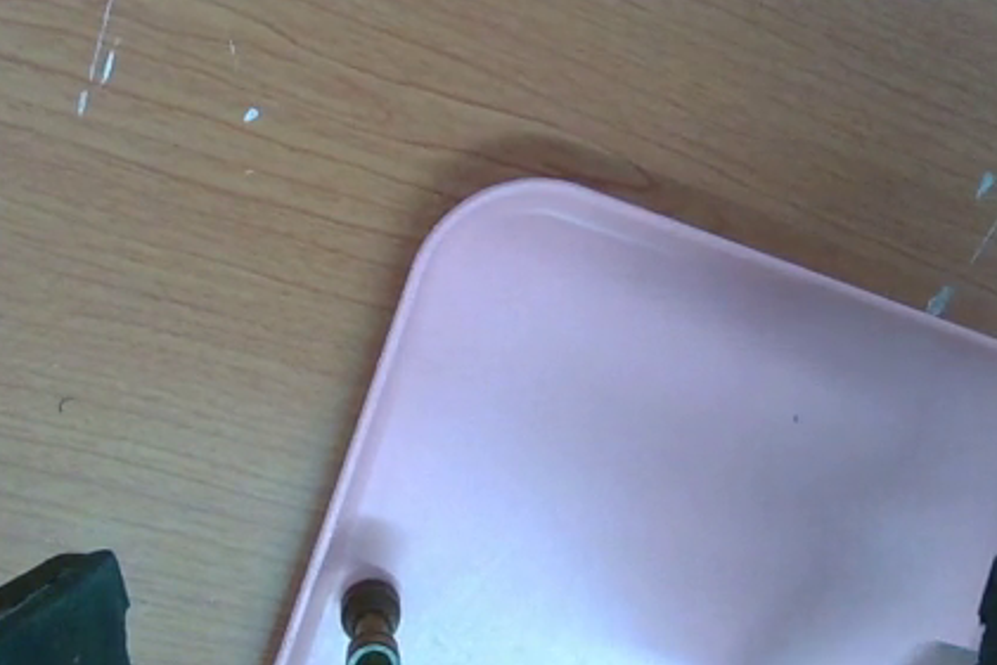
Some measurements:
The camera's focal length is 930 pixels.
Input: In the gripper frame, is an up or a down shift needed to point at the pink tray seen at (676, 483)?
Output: Down
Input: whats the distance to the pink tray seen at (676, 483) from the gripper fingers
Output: Roughly 18.3 cm
